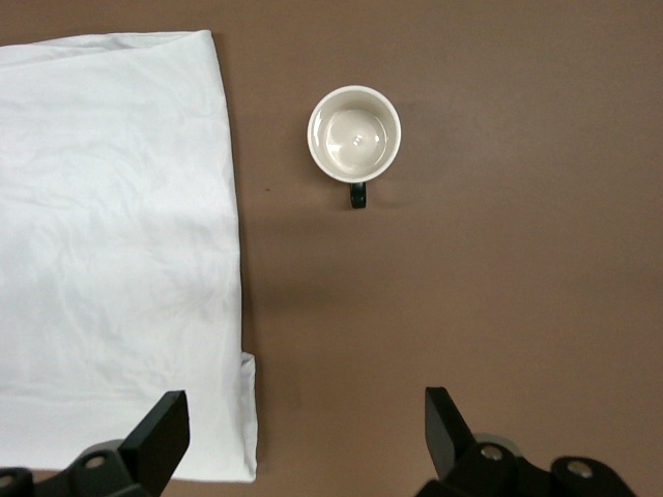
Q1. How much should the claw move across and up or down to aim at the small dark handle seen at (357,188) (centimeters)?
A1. Right 4.0 centimetres / up 9.4 centimetres

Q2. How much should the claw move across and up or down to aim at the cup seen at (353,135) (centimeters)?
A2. Right 3.8 centimetres / up 16.0 centimetres

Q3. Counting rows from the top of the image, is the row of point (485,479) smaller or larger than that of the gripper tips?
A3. Larger

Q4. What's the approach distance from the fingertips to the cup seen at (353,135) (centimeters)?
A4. 33.6 centimetres

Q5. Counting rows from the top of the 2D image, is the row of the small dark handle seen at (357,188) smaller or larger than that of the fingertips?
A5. Smaller

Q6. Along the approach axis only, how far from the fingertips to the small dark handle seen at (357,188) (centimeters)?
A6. 28.7 centimetres

